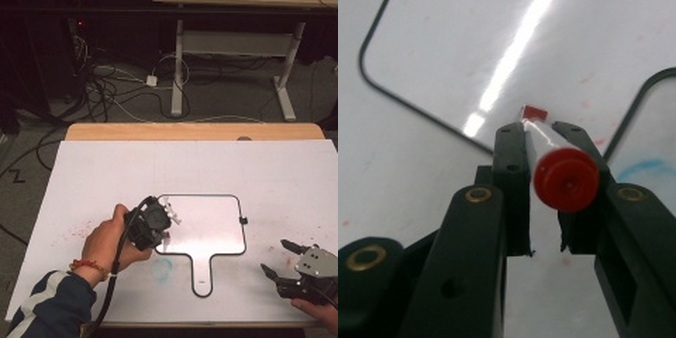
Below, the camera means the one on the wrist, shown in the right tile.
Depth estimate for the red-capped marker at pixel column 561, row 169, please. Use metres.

0.076 m

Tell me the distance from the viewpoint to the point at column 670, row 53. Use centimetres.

14.5 cm

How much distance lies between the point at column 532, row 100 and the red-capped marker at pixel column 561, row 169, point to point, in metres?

0.094 m

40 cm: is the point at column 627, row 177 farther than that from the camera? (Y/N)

N

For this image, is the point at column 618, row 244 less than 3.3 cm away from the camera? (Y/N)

N

